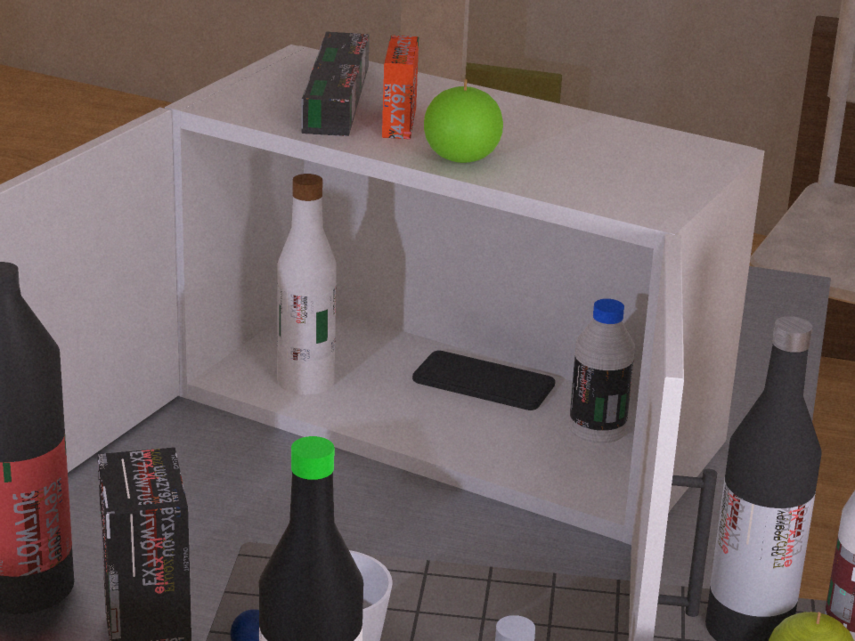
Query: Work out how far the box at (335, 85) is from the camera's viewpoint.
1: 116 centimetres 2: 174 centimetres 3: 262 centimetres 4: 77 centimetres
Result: 2
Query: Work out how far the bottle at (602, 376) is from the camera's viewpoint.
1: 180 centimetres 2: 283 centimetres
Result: 1
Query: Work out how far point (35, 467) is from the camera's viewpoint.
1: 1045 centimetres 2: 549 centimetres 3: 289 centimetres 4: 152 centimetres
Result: 4
